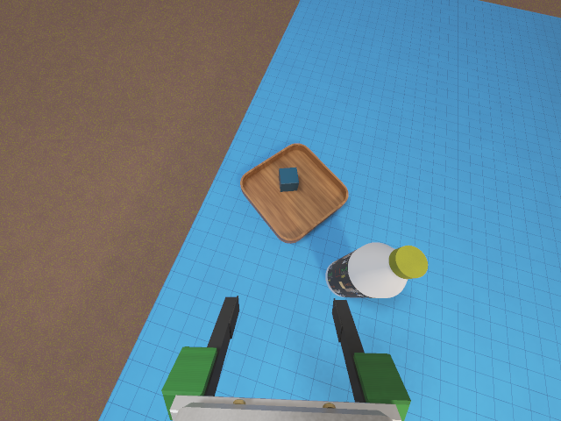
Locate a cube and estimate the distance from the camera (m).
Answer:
[288, 179], 0.419 m

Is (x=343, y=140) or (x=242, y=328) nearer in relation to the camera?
(x=242, y=328)

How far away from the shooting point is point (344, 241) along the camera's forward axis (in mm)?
418

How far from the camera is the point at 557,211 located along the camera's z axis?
461 mm

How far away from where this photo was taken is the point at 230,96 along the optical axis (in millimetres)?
1481

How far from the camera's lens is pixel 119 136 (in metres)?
1.328

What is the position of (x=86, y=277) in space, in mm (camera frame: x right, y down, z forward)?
(-918, 317, 1030)

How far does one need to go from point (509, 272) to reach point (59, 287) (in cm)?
159.4

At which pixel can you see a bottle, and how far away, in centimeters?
[375, 271], 23.2 centimeters

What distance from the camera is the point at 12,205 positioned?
1142 millimetres

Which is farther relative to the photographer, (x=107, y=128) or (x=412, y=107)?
(x=107, y=128)

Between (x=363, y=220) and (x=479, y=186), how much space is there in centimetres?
28.3

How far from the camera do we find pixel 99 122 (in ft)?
4.460

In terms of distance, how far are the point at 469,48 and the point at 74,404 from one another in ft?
6.127

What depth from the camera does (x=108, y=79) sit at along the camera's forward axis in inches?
58.79

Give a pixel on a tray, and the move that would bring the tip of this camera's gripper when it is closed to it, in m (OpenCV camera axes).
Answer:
[299,203], offset (0.035, -0.079, 0.291)

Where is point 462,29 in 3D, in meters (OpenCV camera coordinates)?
(0.570, -0.567, 0.683)

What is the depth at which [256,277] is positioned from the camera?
387 millimetres

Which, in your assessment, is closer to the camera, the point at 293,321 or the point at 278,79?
the point at 293,321

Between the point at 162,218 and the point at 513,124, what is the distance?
4.502 ft
